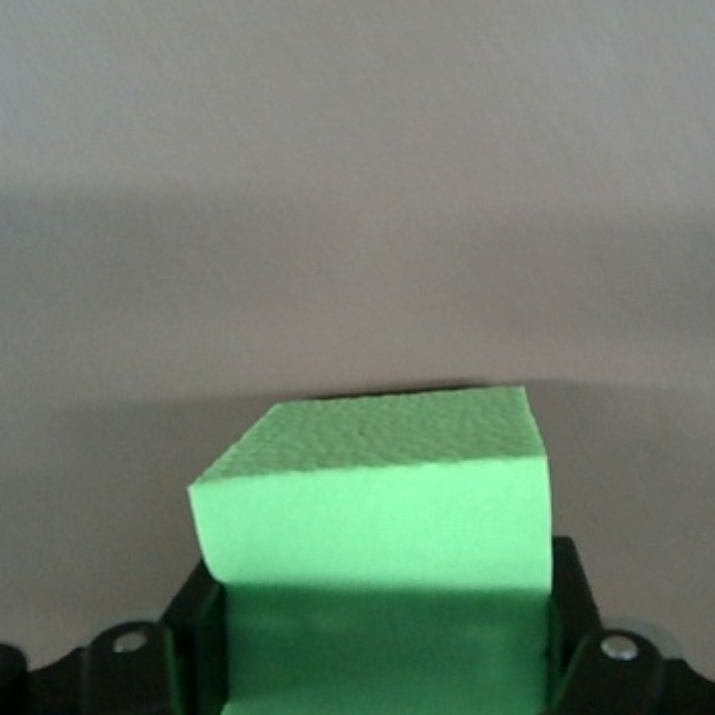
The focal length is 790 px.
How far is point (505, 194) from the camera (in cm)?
18.9
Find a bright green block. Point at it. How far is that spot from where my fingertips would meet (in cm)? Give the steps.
Where the fingertips would meet: at (395, 595), depth ≈ 16.4 cm
Bright green block: at (372, 532), depth ≈ 12.6 cm
Ahead = object depth − fingertip depth = 12.6 − 16.4 = -3.8 cm
Right of the fingertips ≈ -0.1 cm
Down from the fingertips ≈ -2.5 cm
Total distance = √(ahead² + right² + down²) = √((-3.8)² + (-0.1)² + (-2.5)²) = 4.5 cm
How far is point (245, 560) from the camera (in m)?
0.128
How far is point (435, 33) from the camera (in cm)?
18.2
